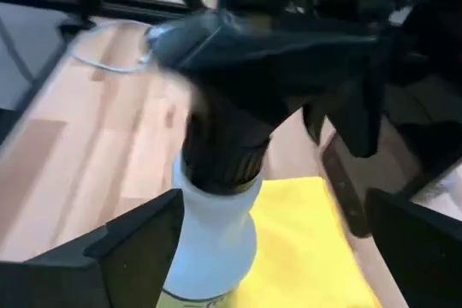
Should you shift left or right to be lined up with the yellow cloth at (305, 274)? Hmm, right.
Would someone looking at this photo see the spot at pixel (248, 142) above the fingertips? Yes.
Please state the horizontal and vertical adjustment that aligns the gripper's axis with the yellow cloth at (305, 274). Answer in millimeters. Go 46 mm to the right and 161 mm down.
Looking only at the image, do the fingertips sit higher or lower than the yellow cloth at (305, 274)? In the image, the fingertips appear higher than the yellow cloth at (305, 274).
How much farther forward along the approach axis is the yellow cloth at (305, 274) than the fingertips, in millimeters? About 130 mm, forward only.
